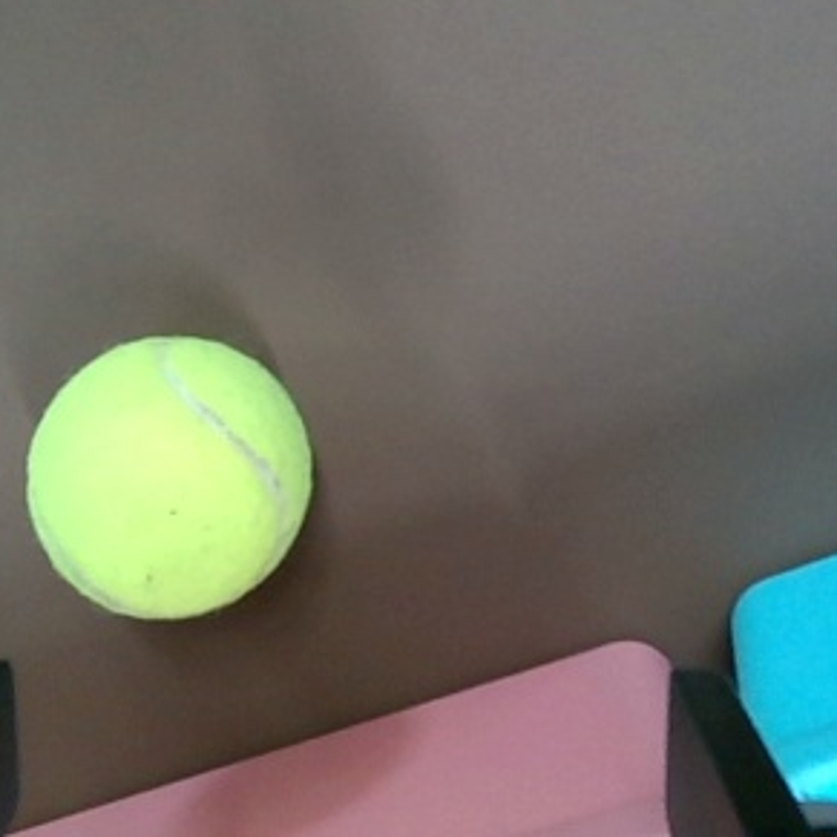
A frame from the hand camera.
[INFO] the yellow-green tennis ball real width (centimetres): 6.5
